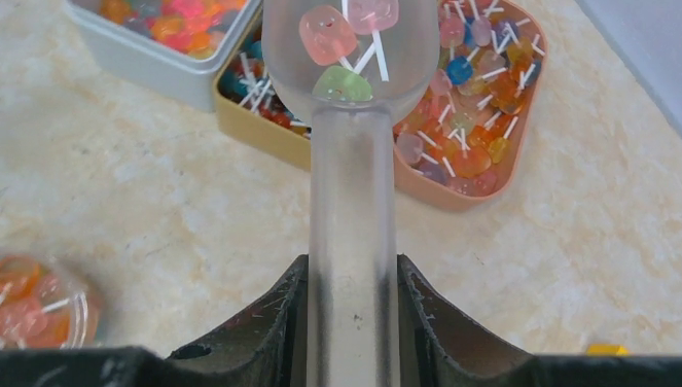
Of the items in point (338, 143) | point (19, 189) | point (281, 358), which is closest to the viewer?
point (281, 358)

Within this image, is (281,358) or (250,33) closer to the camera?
(281,358)

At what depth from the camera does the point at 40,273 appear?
255mm

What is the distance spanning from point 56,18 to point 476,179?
0.33 metres

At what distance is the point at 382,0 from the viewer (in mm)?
143

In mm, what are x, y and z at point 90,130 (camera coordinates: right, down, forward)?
(-173, -43, 318)

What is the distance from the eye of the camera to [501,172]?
33.3 centimetres

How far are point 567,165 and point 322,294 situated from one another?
0.34m

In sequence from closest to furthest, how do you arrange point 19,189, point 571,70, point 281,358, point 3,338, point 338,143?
point 281,358 → point 338,143 → point 3,338 → point 19,189 → point 571,70

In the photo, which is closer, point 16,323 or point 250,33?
point 16,323

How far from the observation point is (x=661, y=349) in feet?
1.16

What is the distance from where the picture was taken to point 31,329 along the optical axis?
0.24 metres

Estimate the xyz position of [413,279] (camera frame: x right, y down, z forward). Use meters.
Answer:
(0.020, 0.023, 0.120)

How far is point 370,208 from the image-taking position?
132 mm

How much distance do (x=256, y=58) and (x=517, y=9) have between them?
22.4cm

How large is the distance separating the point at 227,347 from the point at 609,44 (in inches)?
20.54

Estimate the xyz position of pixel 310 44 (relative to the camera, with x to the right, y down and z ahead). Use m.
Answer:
(-0.010, -0.047, 0.143)

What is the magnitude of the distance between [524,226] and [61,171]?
34.6cm

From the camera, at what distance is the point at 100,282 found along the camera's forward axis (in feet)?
0.95

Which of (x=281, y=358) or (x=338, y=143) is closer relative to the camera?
(x=281, y=358)

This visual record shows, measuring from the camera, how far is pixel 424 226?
34.4cm

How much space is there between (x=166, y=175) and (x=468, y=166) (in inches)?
8.78

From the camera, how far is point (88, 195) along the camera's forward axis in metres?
0.30
